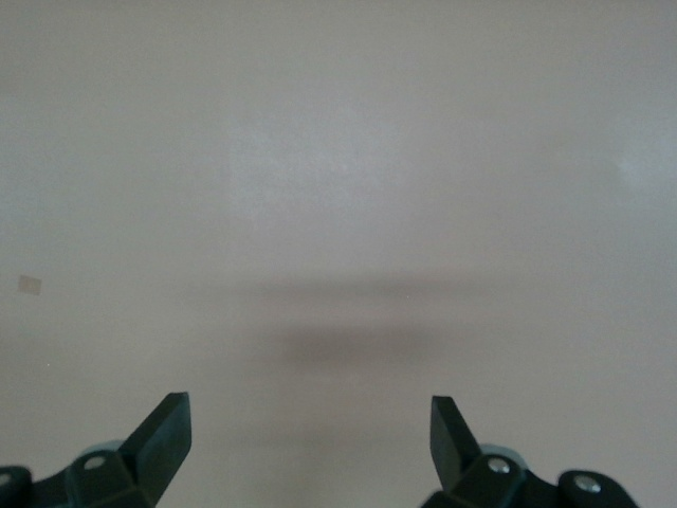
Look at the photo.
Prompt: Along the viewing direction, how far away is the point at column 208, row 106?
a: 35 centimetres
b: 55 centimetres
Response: b

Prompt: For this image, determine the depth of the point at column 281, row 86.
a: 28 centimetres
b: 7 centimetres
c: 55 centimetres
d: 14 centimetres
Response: c

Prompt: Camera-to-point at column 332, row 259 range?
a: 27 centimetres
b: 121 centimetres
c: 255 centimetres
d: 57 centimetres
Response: d

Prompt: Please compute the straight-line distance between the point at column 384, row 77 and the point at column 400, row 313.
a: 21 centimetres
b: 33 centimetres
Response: b

